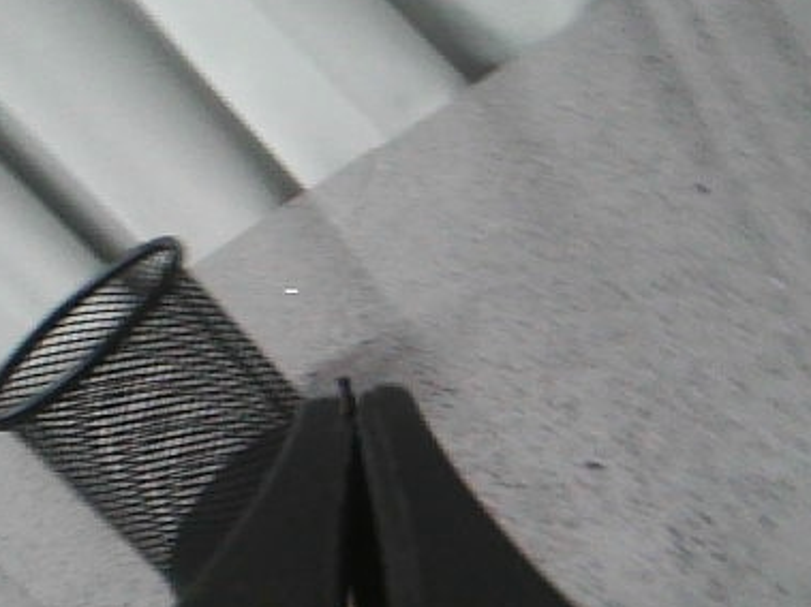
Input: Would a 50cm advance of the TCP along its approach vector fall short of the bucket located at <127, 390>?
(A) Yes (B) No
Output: (B) No
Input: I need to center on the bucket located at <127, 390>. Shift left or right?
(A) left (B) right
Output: (A) left
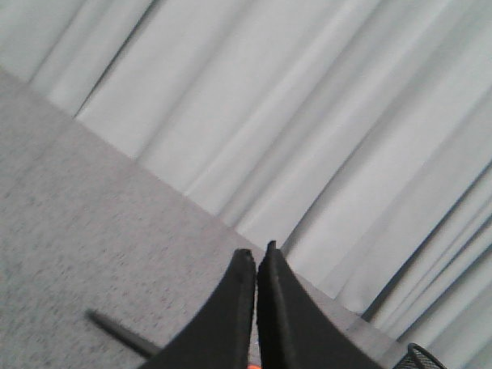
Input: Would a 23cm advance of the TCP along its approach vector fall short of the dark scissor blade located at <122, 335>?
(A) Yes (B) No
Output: (B) No
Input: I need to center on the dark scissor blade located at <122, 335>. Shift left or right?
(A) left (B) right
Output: (A) left
